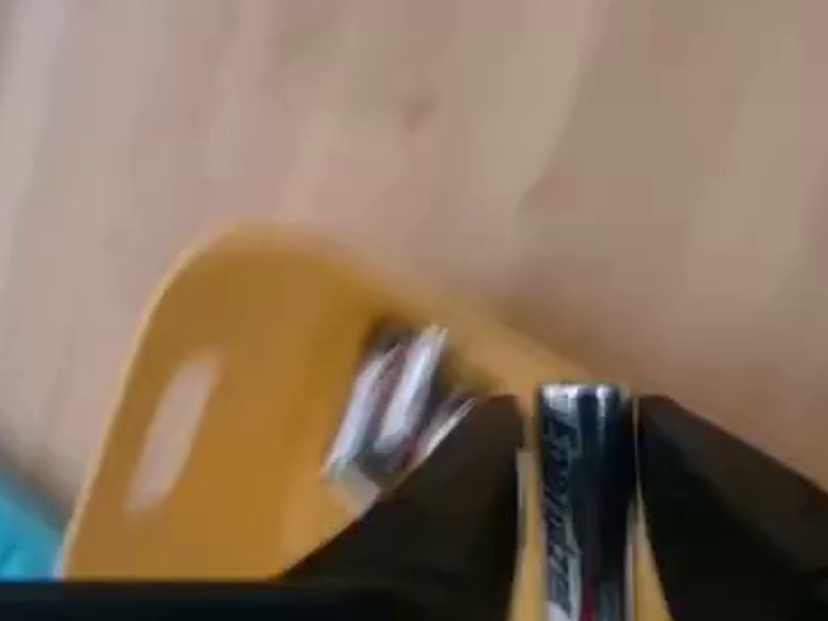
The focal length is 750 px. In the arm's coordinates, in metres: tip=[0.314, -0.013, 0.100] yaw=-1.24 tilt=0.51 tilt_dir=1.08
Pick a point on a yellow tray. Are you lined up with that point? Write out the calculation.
Yellow tray: at (265, 311)
Where the gripper would land: (578, 435)
Error right in the image ≈ -0.100 m
Error up in the image ≈ 0.019 m
Image right, in the arm's axes = (cos(yaw), sin(yaw)) = (cos(-1.24), sin(-1.24)) = (0.325, -0.946)
Image up, in the arm's axes = (-sin(yaw), cos(yaw)) = (0.946, 0.325)
Move = error right * image right + error up * image up = -0.100 * (0.325, -0.946) + 0.019 * (0.946, 0.325) = (-0.015, 0.101) m
New position = tip + move = (0.314, -0.013) + (-0.015, 0.101) = (0.299, 0.088) m
Distance to move = sqrt((-0.015)^2 + 0.101^2) = 0.102 m
Lined up (within 0.02 m)? 0.102 >= 0.02, so no
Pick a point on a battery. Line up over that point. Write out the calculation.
Battery: at (583, 410)
Where the gripper would land: (578, 435)
Error right in the image ≈ 0.003 m
Error up in the image ≈ 0.004 m
Image right, in the arm's axes = (cos(yaw), sin(yaw)) = (cos(-1.24), sin(-1.24)) = (0.325, -0.946)
Image up, in the arm's axes = (-sin(yaw), cos(yaw)) = (0.946, 0.325)
Move = error right * image right + error up * image up = 0.003 * (0.325, -0.946) + 0.004 * (0.946, 0.325) = (0.005, -0.002) m
New position = tip + move = (0.314, -0.013) + (0.005, -0.002) = (0.319, -0.015) m
Distance to move = sqrt(0.005^2 + (-0.002)^2) = 0.005 m
Lined up to begin with (within 0.02 m)? 0.005 < 0.02, so yes
